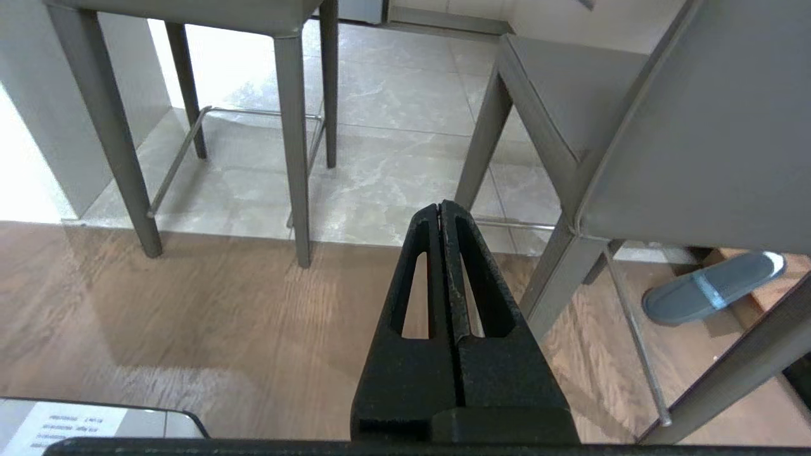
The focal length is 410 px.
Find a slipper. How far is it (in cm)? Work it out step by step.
Location: (710, 288)
Edges: (707, 266), (722, 308)
Apparent span = sqrt((722 - 707)**2 + (308 - 266)**2) = 45 px
Physical span ~ 10.4 cm
Depth = focal length * physical span / apparent span = 410 * 10.4 / 45 = 94.8 cm
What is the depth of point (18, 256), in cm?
90.7
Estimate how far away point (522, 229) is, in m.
1.22
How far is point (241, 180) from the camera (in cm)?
119.6
